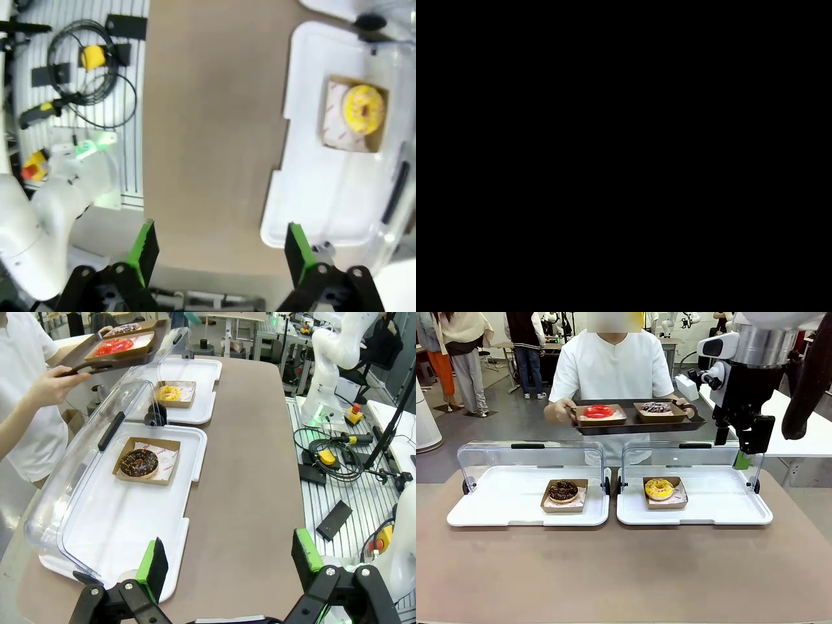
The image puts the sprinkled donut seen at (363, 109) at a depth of 365 millimeters.
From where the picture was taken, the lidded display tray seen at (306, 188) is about 450 millimeters away.
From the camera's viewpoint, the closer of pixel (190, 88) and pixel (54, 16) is pixel (190, 88).
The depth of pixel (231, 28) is 363 millimeters.
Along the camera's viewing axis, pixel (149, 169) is 463 millimeters out.
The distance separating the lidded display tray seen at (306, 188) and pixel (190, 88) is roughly 300 millimeters.
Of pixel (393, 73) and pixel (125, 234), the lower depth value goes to pixel (393, 73).
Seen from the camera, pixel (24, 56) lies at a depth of 507 millimeters.
